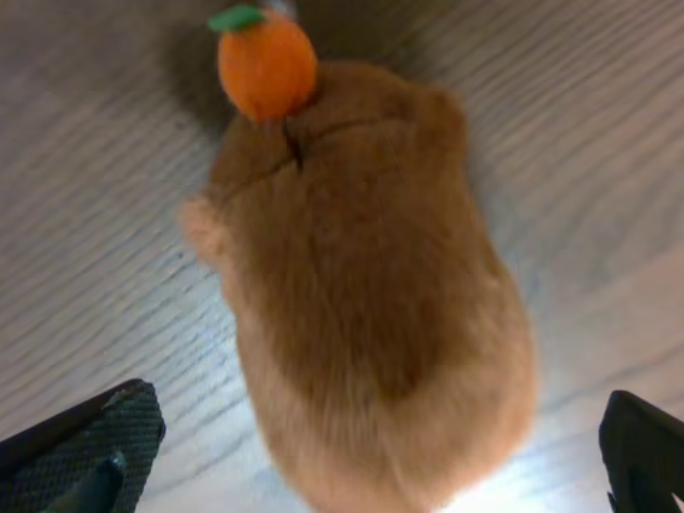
side offset from the jaws to the brown plush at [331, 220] (millimeters; count right as positive) = -8
axial distance tip to the brown plush (millimeters) = 10
the brown plush height off gripper centerline, wrist view (millimeters; use signs: + is down) = -41
